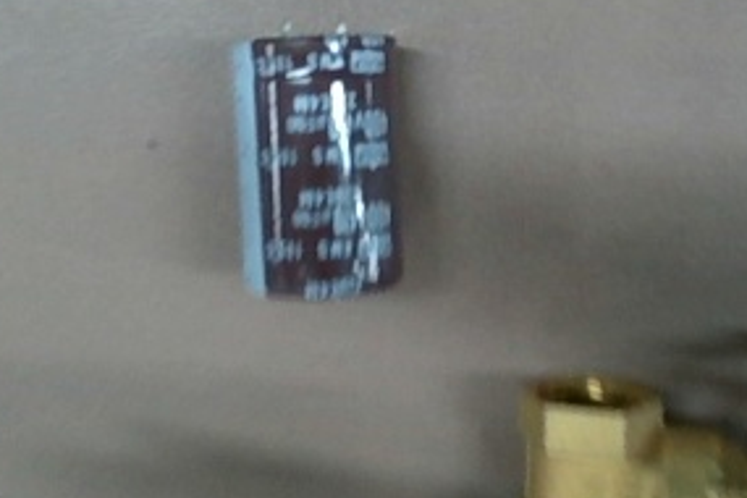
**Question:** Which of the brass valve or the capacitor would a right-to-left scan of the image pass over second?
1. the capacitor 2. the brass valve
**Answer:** 1

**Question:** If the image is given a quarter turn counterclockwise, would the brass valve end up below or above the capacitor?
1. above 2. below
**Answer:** 1

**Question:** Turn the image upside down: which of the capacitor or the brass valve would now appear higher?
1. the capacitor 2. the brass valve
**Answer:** 2

